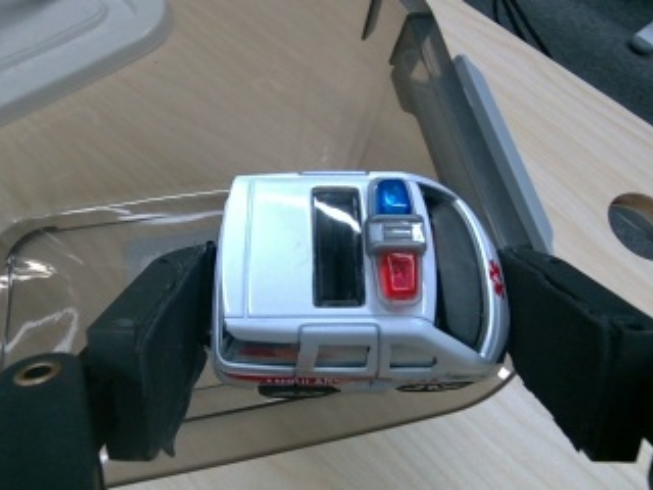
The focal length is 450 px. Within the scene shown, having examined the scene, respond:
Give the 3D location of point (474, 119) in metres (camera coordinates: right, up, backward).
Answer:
(0.048, 0.041, -0.144)

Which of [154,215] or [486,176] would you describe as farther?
[154,215]

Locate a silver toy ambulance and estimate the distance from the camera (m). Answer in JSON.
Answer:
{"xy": [358, 276], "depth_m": 0.084}

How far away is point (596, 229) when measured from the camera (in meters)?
0.286

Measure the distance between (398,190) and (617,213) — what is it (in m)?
0.273

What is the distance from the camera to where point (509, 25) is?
4.382ft

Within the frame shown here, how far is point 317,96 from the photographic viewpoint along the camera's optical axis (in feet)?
1.011

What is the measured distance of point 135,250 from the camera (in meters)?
0.245

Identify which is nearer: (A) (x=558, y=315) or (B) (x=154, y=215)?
(A) (x=558, y=315)

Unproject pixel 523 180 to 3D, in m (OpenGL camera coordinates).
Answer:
(0.067, 0.022, -0.151)

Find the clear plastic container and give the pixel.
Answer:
(454, 101)

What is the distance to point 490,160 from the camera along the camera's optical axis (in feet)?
0.444

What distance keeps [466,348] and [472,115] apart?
89mm

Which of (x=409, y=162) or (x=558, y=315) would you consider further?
(x=409, y=162)

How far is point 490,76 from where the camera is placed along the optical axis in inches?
13.25

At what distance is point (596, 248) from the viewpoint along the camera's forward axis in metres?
0.279

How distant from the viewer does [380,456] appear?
21.4 centimetres

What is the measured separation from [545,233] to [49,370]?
135 mm

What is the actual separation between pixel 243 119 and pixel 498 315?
9.60 inches
